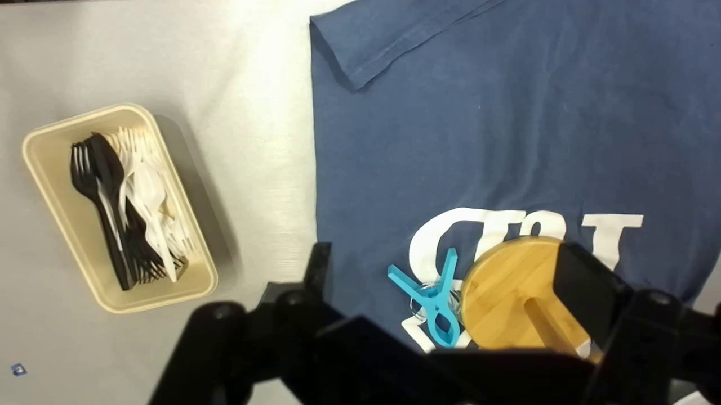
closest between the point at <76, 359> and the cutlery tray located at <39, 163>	the cutlery tray located at <39, 163>
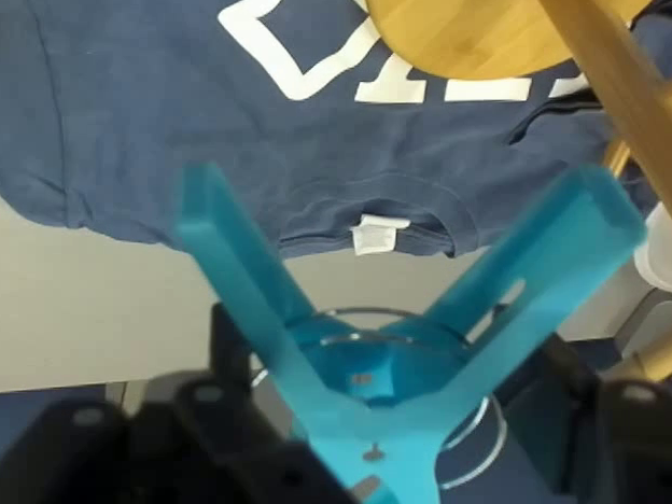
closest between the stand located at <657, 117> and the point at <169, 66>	the stand located at <657, 117>
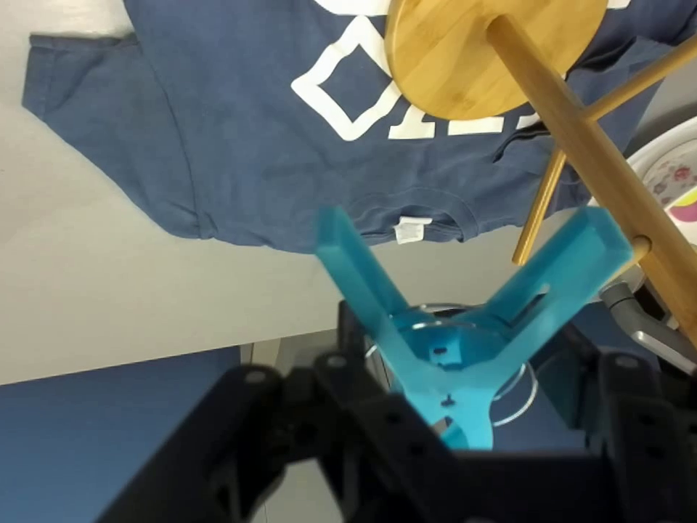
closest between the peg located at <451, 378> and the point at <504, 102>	the peg located at <451, 378>
